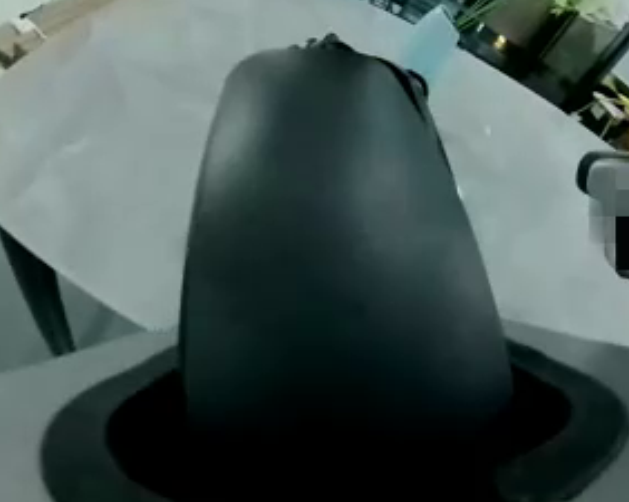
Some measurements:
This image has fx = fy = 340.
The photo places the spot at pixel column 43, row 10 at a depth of 131 cm.
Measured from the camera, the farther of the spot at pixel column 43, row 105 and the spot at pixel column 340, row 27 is the spot at pixel column 340, row 27.
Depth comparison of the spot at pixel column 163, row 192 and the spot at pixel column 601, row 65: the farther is the spot at pixel column 601, row 65.
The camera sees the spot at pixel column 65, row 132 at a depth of 20 cm.
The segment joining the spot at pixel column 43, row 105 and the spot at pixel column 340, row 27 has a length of 40 cm.
